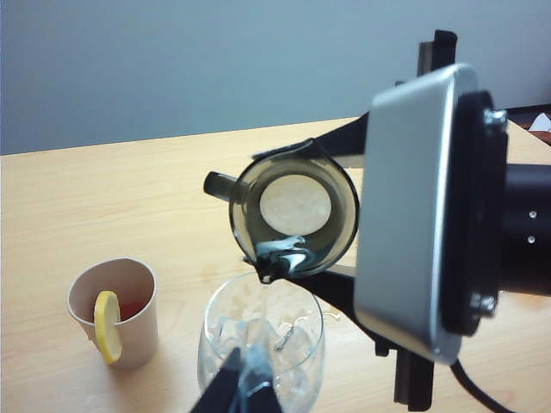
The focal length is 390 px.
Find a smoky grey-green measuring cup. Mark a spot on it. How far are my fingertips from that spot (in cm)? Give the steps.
Where the fingertips would meet: at (244, 363), depth ≈ 9.5 cm
Smoky grey-green measuring cup: at (297, 216), depth ≈ 19.6 cm
Ahead = object depth − fingertip depth = 19.6 − 9.5 = 10.1 cm
Right of the fingertips ≈ 1.7 cm
Down from the fingertips ≈ -3.3 cm
Distance = √(ahead² + right² + down²) = √(10.1² + 1.7² + (-3.3)²) = 10.8 cm
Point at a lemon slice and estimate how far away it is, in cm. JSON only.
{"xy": [107, 329], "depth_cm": 30.2}
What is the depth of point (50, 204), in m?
0.561
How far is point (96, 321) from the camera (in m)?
0.294
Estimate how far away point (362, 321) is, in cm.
10.7
